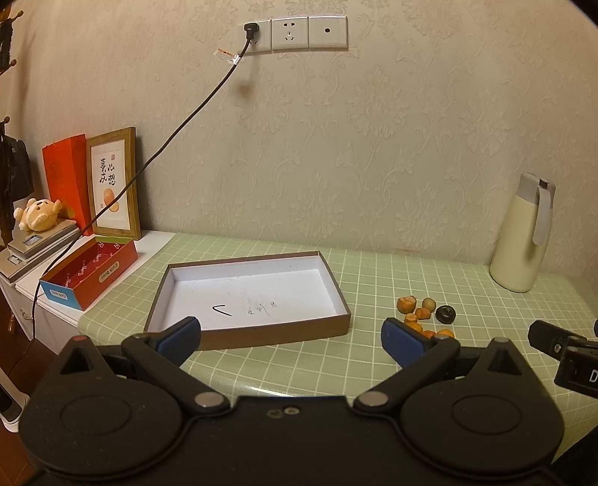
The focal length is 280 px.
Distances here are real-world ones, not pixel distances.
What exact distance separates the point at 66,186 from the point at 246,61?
76.3cm

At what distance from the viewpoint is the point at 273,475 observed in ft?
0.13

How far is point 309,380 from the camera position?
36.6 centimetres

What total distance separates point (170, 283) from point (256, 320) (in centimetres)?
21.5

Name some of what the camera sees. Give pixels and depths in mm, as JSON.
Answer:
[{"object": "shallow white-lined cardboard tray", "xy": [247, 333], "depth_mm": 405}]

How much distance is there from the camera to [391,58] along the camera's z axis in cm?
48.0

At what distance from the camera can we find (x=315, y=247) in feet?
2.33

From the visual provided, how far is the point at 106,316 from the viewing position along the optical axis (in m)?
0.46

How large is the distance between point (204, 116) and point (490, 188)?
74.9cm

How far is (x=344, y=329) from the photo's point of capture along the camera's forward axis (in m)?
0.44

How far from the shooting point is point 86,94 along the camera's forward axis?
2.163 ft

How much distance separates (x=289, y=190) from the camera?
68.9 centimetres

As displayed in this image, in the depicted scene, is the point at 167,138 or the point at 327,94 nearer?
the point at 327,94

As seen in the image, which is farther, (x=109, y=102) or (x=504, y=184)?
(x=109, y=102)

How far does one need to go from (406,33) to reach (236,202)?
615mm

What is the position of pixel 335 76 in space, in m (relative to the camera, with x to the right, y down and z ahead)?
(0.092, -0.396, 0.532)

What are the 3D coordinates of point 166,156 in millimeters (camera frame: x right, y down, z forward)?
(-372, -279, 717)
